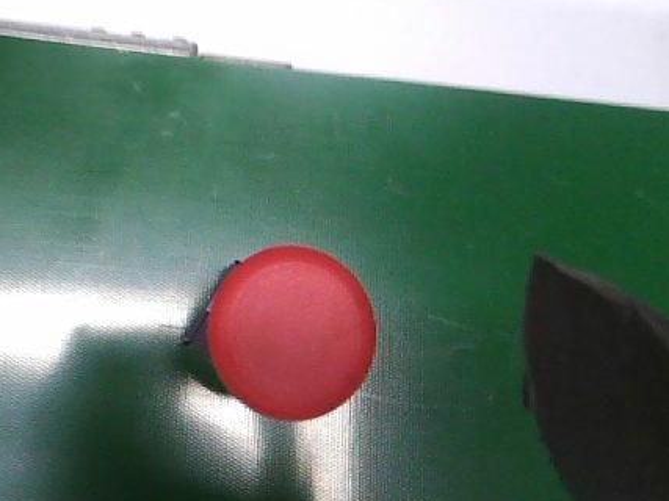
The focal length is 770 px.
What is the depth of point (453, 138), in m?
0.265
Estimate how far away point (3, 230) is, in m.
0.242
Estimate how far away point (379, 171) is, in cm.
26.0
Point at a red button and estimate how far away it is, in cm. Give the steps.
Position in the image: (292, 331)
Edge pixels: (292, 246), (292, 420)
Size in the image = 420 - 246 = 174 px
Actual size ~ 3.5 cm
Depth = focal length * actual size / size in the image = 770 * 3.5 / 174 = 15.5 cm
